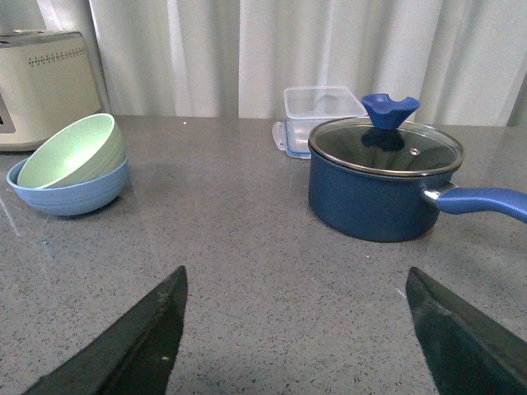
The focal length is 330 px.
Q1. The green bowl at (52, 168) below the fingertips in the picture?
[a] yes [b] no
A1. [b] no

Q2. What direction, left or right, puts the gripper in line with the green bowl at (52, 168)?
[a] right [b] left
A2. [b] left

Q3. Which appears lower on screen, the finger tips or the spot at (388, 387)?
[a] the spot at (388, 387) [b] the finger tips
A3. [a] the spot at (388, 387)

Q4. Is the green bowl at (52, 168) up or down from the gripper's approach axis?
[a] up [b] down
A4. [b] down

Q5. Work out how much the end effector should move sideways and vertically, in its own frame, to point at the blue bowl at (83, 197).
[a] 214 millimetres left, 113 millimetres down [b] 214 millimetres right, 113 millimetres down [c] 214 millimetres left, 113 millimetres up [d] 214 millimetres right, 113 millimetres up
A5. [a] 214 millimetres left, 113 millimetres down

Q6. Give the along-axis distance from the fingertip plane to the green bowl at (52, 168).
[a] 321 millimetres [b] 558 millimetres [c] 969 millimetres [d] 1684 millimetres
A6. [a] 321 millimetres

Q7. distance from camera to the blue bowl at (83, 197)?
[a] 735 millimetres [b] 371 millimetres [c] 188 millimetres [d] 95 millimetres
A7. [b] 371 millimetres

